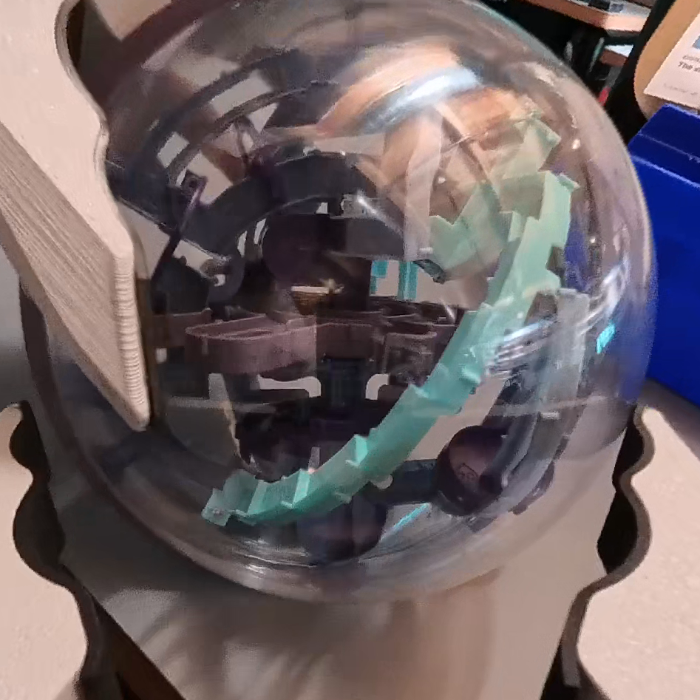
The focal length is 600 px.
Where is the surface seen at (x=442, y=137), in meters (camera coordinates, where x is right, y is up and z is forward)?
(0.017, 0.039, 0.122)

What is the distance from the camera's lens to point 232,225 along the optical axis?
11.8 centimetres

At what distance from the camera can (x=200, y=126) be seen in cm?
12.3

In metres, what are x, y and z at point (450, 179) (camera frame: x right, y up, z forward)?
(0.019, 0.031, 0.119)

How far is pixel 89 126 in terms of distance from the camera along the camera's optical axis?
0.10 meters

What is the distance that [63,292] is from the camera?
9.5cm

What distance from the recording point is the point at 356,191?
118 mm

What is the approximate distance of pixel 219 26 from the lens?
129 mm

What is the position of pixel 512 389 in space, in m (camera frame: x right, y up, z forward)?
(0.031, -0.009, 0.117)

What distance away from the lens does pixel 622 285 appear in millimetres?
128

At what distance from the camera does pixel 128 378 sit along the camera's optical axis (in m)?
0.09

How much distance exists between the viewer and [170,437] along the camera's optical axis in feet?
0.39
